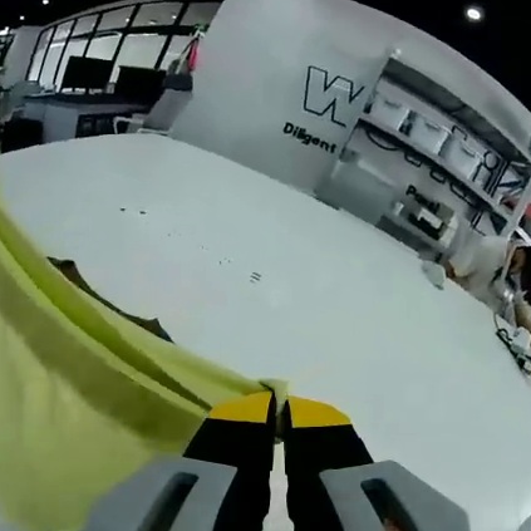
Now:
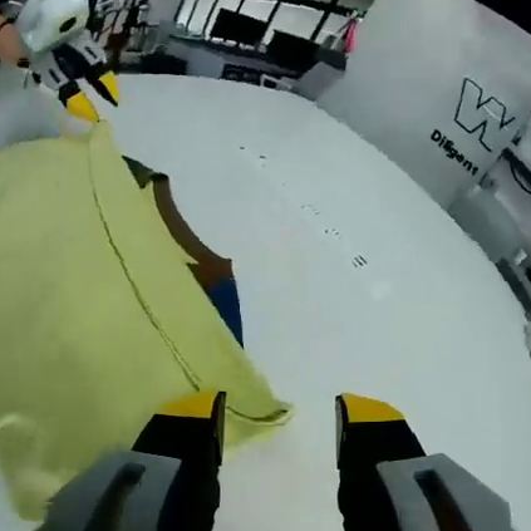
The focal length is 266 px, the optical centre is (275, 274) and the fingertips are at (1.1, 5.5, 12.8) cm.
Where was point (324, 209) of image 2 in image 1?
[211, 242]
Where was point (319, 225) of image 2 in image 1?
[212, 258]
